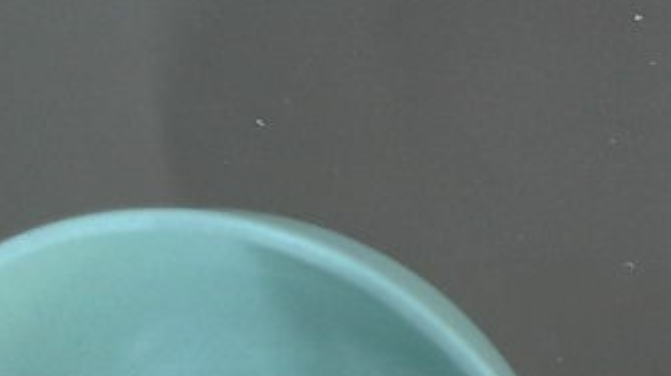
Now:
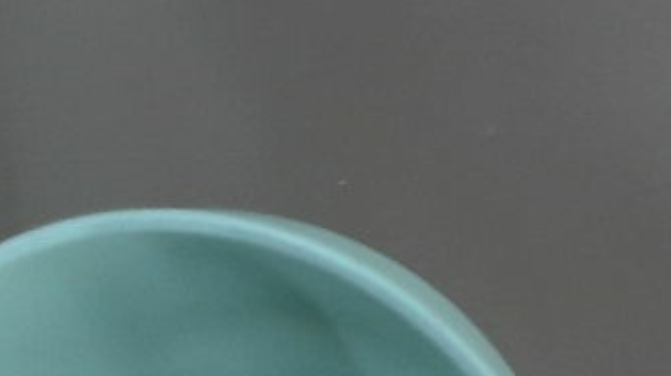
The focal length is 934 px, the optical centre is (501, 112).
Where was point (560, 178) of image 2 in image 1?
hidden
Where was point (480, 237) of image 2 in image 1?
out of view
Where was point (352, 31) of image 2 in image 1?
out of view
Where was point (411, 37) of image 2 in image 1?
out of view
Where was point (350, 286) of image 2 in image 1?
moved
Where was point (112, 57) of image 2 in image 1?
out of view
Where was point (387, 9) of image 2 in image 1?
out of view
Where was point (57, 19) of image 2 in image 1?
out of view
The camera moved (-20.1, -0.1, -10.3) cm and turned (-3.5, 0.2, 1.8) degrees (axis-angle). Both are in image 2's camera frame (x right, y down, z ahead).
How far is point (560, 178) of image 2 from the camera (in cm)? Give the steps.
Match in image 1: hidden, so can't triangulate
Depth by eye: about 44.4 cm
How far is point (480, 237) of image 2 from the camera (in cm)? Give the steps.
Match in image 1: out of view, so can't triangulate
Depth by eye: about 45.2 cm
